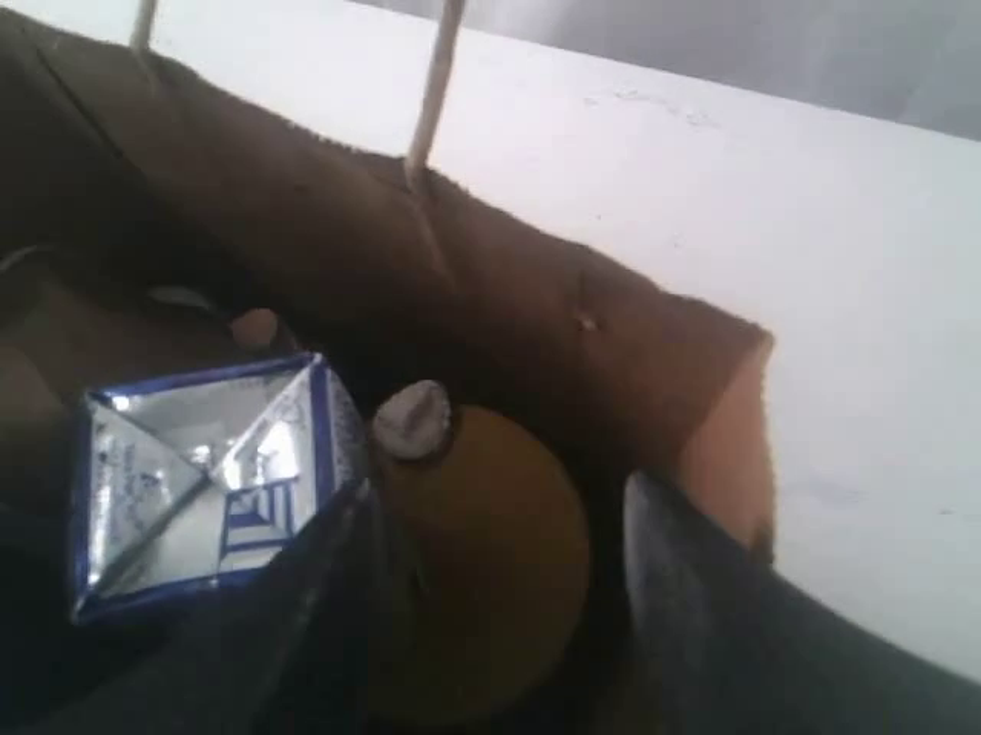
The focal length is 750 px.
Seen from the camera, the offset of the bag near (308, 215) from the yellow-filled bottle near (491, 568) is 4.5 centimetres left, 9.4 centimetres up and 2.4 centimetres back.
Sliding the carton near (201, 476) over to the bag near (308, 215) would move it in the image in this vertical direction: up.
direction to move the yellow-filled bottle near (491, 568) to reach the carton near (201, 476), left or right: left
Camera depth of the yellow-filled bottle near (491, 568) relative to the carton near (201, 476): farther.
